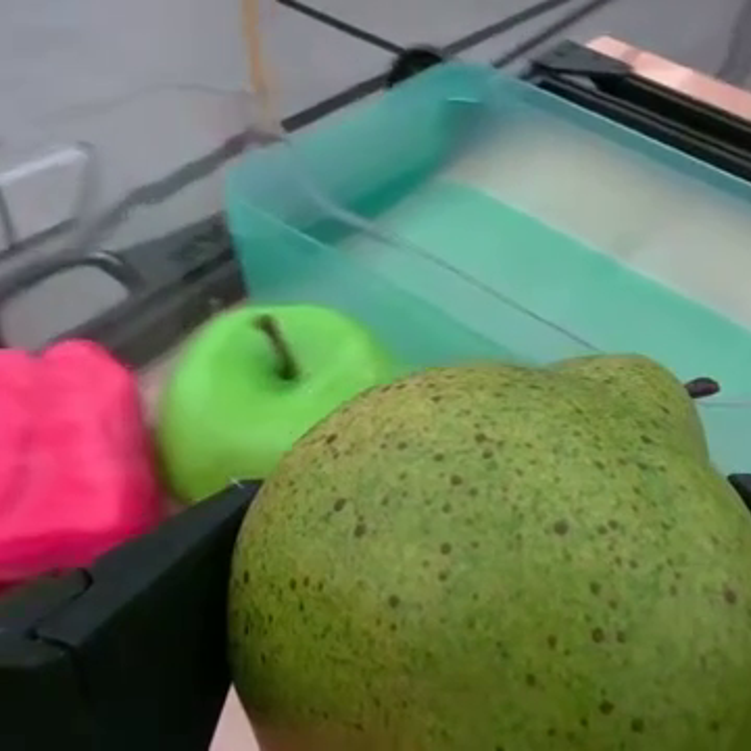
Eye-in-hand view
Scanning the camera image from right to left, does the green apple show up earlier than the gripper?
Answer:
No.
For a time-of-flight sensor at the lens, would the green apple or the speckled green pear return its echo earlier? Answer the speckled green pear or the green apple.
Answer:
The speckled green pear.
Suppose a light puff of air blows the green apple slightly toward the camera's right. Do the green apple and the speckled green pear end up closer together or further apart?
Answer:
Closer together.
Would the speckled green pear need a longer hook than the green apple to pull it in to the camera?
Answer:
No.
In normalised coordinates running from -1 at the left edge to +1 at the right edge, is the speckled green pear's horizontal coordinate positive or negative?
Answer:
Positive.
